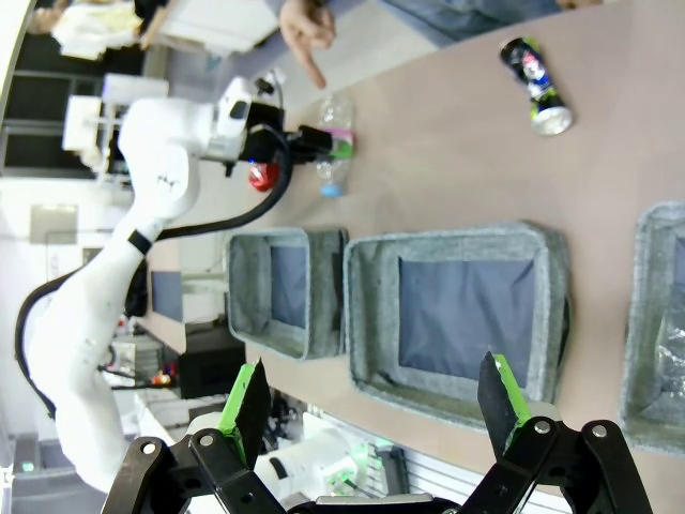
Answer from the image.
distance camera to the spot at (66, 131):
392.0 centimeters
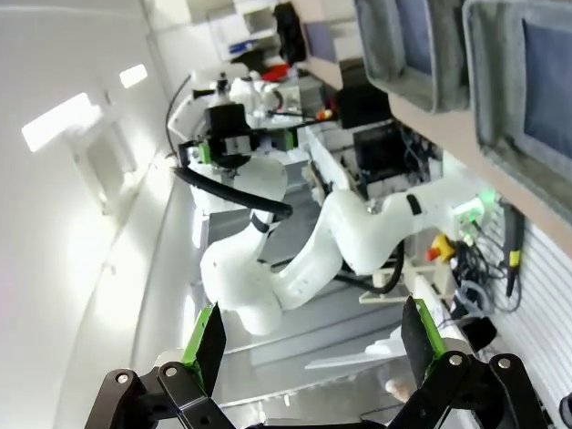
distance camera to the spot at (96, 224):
236.4 centimeters
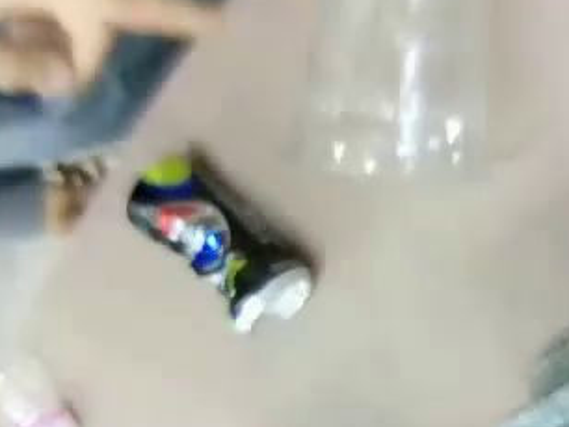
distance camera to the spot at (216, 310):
44.7 centimeters
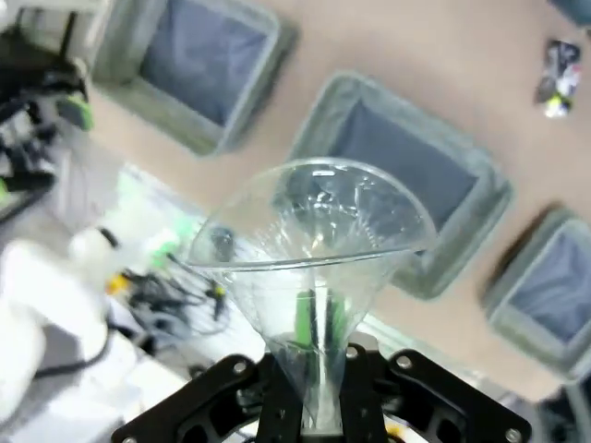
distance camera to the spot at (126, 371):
89.8 centimeters
